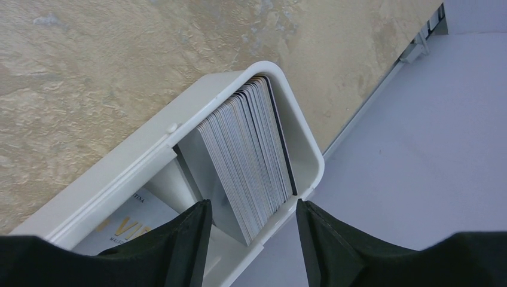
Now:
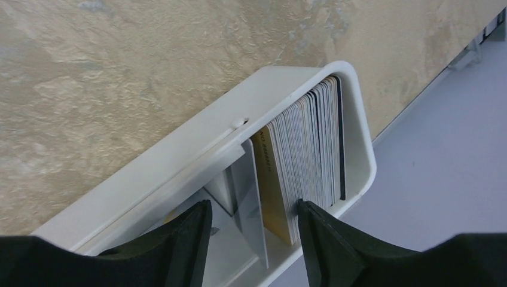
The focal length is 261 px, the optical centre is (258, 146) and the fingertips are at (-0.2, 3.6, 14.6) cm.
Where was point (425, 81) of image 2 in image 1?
[379, 73]
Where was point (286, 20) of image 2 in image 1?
[237, 25]
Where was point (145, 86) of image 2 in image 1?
[107, 94]
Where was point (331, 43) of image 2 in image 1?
[283, 43]
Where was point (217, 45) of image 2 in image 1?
[173, 52]
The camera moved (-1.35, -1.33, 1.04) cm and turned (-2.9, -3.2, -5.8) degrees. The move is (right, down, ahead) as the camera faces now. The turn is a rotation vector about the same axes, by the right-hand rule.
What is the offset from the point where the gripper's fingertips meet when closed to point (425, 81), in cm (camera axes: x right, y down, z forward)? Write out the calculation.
In image 1: (379, 73)
Lens distortion: small
Without the rotation = (379, 73) rotated by (2.9, 3.2, 5.8) degrees = (407, 70)
Shift in x = 407 - 425 = -18 px
Pixels from centre = 407 - 258 = 149 px
Depth = (focal length · move right - pixels from centre · move ahead) / shift = (261 · (-1.35) - 149 · 1.04) / (-18) = (-352.35 - 154.96) / (-18) = -507.31 / (-18) = 28.2 cm
Right of the camera ≈ 18.4 cm
Down from the camera ≈ -7.2 cm
From the fingertips = (right, down, depth) - fingertips = (18.4, -7.2, 28.2) - (-0.2, 3.6, 14.6) = (18.6, -10.8, 13.6) cm
Between the fingers? no
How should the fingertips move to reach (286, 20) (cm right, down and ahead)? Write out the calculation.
In image 1: (237, 25)
Lens distortion: small
Without the rotation = (237, 25) rotated by (2.9, 3.2, 5.8) degrees = (265, 8)
Shift in x = 265 - 286 = -21 px
Pixels from centre = 265 - 258 = 7 px
Depth = (focal length · move right - pixels from centre · move ahead) / shift = (261 · (-1.35) - 7 · 1.04) / (-21) = (-352.35 - 7.28) / (-21) = -359.63 / (-21) = 17.1 cm
Right of the camera = (x - centre x) · depth / focal length = (286 - 258) · 17.1 / 261 = 1.8 cm
Down from the camera = (y - centre y) · depth / focal length = (20 - 146) · 17.1 / 261 = -8.3 cm
From the fingertips = (right, down, depth) - fingertips = (1.8, -8.3, 17.1) - (-0.2, 3.6, 14.6) = (2.0, -11.9, 2.5) cm
Between the fingers? no
